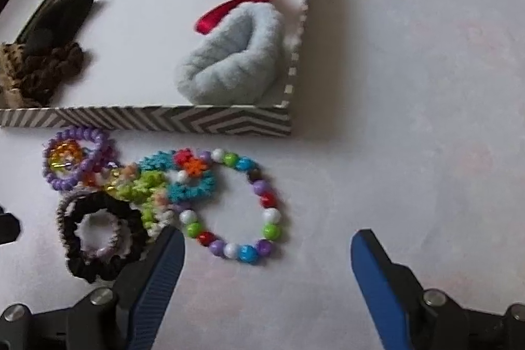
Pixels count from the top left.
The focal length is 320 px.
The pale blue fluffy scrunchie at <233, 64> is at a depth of 18 cm.
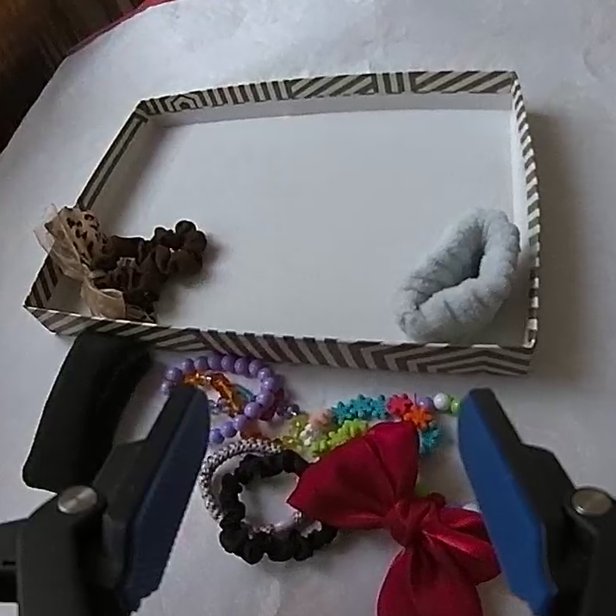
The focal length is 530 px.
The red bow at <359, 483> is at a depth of 22 cm.
